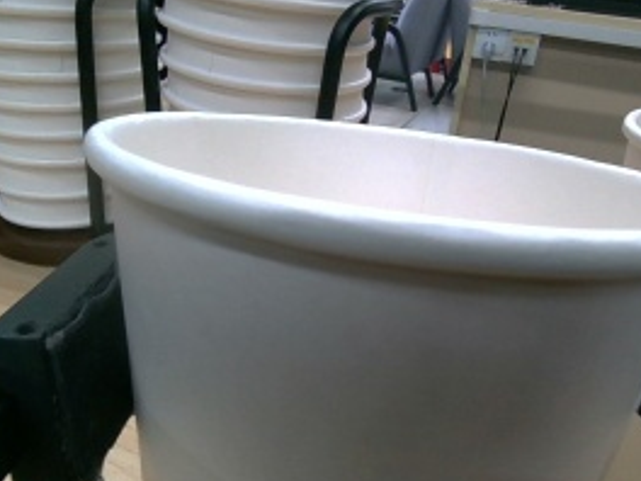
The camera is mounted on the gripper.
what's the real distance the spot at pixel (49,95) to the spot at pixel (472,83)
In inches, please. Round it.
58 inches
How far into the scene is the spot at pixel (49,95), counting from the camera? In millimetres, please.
222 millimetres
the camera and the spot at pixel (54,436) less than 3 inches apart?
yes
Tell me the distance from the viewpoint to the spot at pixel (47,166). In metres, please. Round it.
0.24 metres
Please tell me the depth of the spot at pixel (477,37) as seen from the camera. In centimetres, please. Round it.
145 centimetres
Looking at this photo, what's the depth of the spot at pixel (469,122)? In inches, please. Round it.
62 inches
